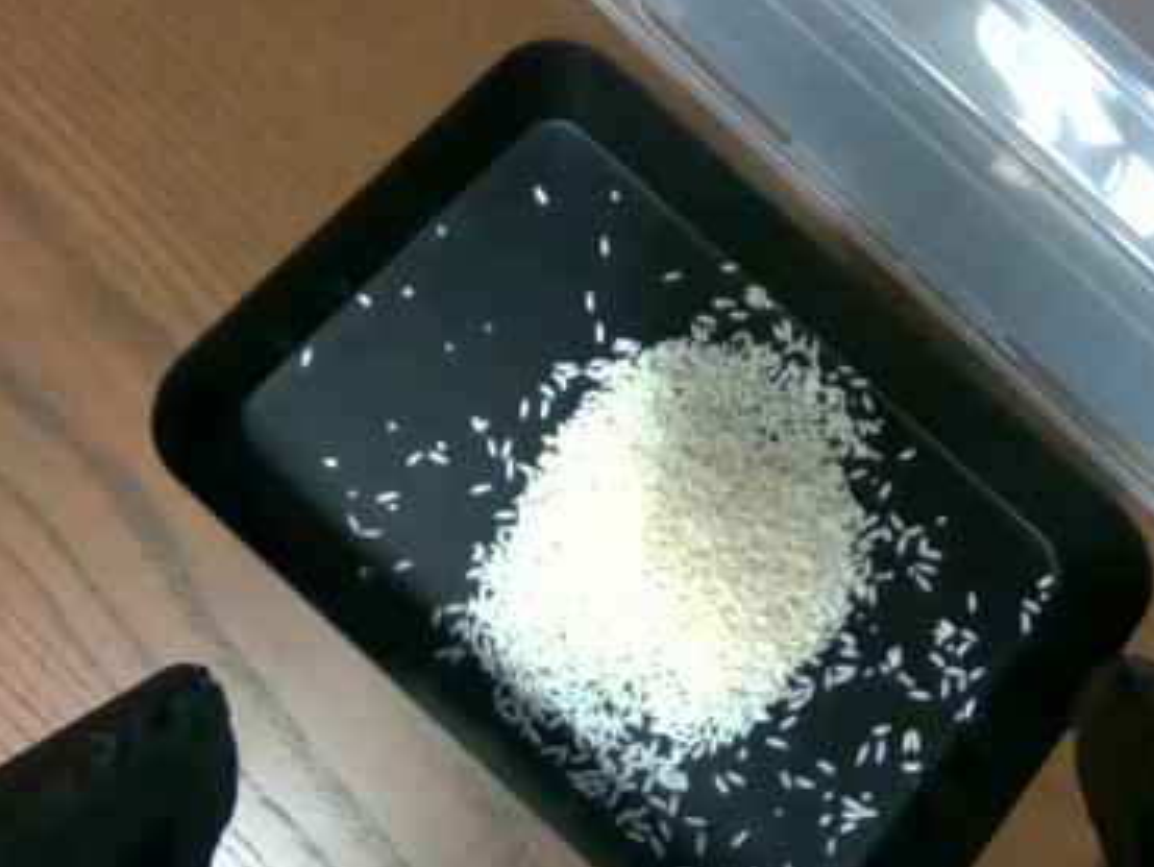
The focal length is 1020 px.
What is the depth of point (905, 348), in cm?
35.4
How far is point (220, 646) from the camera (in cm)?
31.8
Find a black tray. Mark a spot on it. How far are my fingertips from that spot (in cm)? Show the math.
Where the fingertips would meet: at (640, 715), depth ≈ 9.5 cm
Black tray: at (555, 129), depth ≈ 36.8 cm
Ahead = object depth − fingertip depth = 36.8 − 9.5 = 27.3 cm
Right of the fingertips ≈ -3.4 cm
Down from the fingertips ≈ -11.5 cm
Straight-line distance = √(ahead² + right² + down²) = √(27.3² + (-3.4)² + (-11.5)²) = 29.8 cm
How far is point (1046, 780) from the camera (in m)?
0.340
